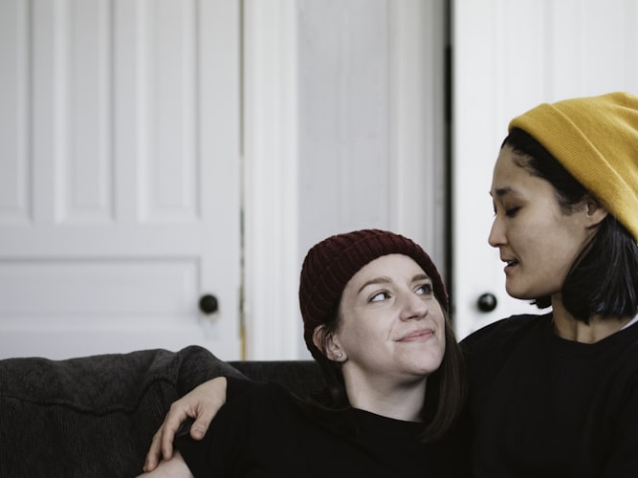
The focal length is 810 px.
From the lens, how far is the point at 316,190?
302cm

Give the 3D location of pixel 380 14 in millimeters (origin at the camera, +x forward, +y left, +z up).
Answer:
(2969, -223, 816)

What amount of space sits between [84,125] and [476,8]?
131 cm

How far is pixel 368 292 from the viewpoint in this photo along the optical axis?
4.98 ft

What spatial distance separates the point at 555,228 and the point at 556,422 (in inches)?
11.9

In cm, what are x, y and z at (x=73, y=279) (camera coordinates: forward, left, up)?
(262, 79, -13)

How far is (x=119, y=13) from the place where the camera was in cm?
265

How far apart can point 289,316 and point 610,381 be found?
1589 mm

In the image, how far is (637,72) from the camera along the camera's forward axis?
2.56 m

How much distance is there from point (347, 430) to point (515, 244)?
0.45 m

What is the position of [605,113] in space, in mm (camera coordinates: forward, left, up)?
(1261, -445, 196)

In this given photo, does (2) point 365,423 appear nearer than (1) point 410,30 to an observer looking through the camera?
Yes

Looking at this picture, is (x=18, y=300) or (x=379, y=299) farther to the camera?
(x=18, y=300)

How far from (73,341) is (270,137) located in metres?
0.91

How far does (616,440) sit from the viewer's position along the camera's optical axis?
43.7 inches

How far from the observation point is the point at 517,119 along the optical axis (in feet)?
4.44

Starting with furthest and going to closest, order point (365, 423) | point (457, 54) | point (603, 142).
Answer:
point (457, 54), point (365, 423), point (603, 142)

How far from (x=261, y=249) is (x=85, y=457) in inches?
47.0

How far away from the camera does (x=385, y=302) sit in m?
1.51

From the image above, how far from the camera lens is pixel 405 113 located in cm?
293

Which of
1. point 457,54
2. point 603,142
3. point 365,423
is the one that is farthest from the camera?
point 457,54

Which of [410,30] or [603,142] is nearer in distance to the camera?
[603,142]

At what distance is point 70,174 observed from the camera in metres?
2.65
